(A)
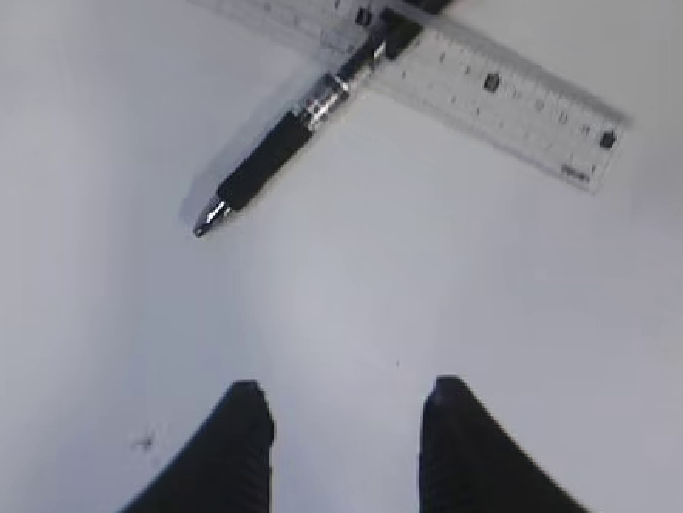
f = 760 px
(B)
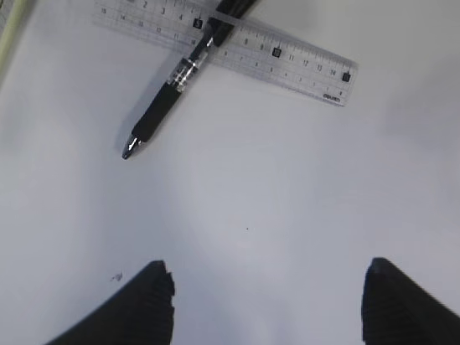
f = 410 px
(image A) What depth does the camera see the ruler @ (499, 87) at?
~10.5 inches
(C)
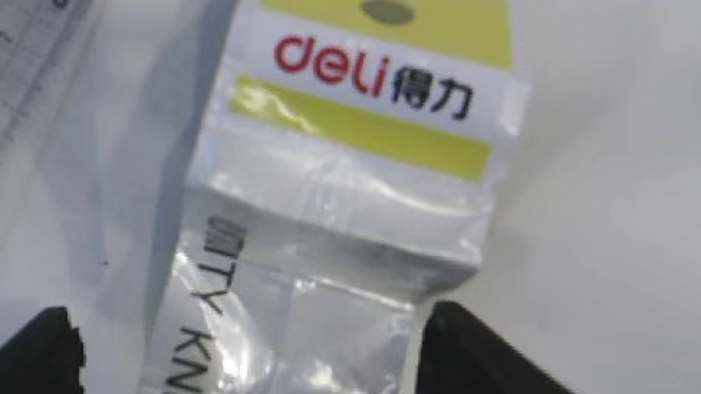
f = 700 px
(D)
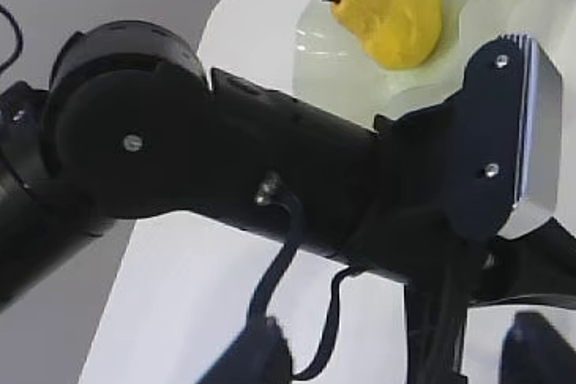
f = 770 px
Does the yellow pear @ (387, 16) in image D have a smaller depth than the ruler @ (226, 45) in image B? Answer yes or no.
no
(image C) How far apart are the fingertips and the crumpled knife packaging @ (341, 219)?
~1.5 inches
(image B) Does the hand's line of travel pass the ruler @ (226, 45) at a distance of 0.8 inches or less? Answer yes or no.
no
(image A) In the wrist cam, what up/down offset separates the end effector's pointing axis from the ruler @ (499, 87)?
up: 0.5 inches
